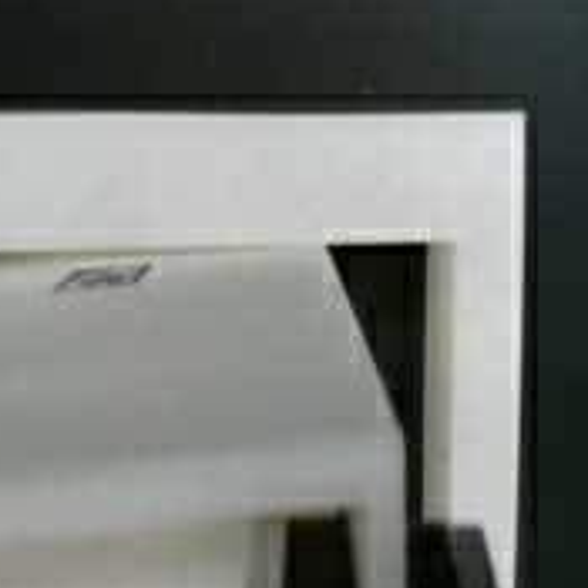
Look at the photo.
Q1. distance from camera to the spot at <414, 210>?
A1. 146 mm

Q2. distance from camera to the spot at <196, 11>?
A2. 168 mm

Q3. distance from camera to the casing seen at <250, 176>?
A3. 144 mm

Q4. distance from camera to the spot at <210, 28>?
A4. 169 mm

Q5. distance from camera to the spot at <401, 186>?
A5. 146 mm

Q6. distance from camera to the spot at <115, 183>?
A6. 143 mm

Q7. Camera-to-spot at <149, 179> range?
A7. 143 mm

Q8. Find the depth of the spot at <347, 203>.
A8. 145 mm

